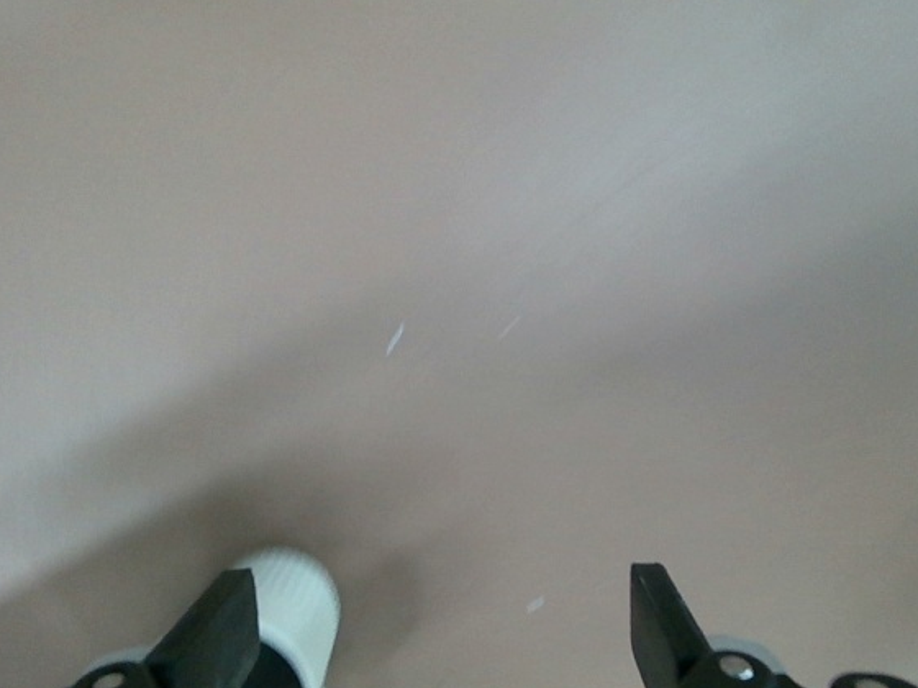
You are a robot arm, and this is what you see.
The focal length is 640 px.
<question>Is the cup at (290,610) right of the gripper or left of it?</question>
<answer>left</answer>
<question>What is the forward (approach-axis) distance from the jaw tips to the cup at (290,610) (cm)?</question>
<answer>14.8</answer>
